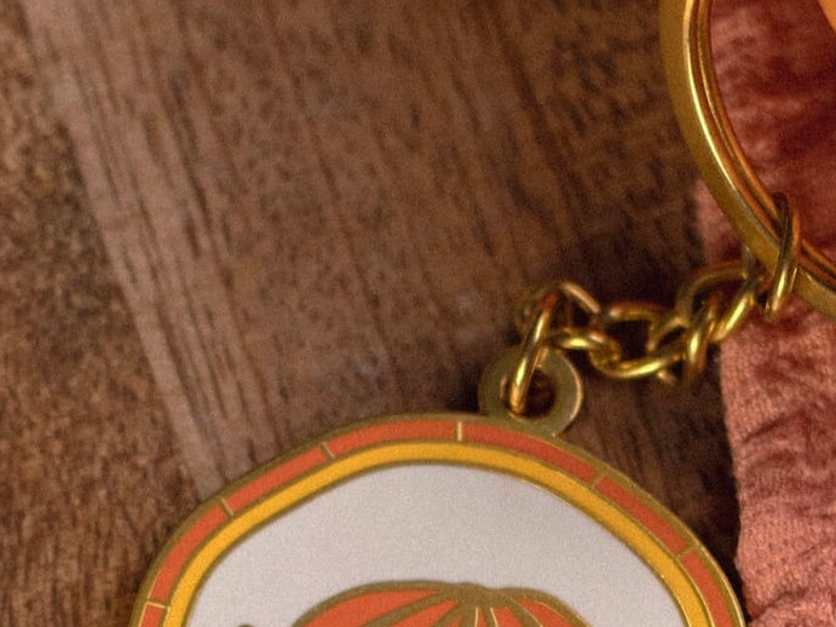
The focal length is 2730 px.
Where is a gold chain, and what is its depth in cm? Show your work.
Location: (640, 324)
Edges: (486, 377), (794, 276)
Size in pixels = √((794 − 486)² + (377 − 276)²) = 324 px
Physical size ≈ 2.1 cm
Depth = focal length × physical size ÷ size in pixels = 2730 × 2.1 ÷ 324 = 17.7 cm
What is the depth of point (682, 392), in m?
0.18
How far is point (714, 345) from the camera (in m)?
0.17
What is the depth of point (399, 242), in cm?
17.8
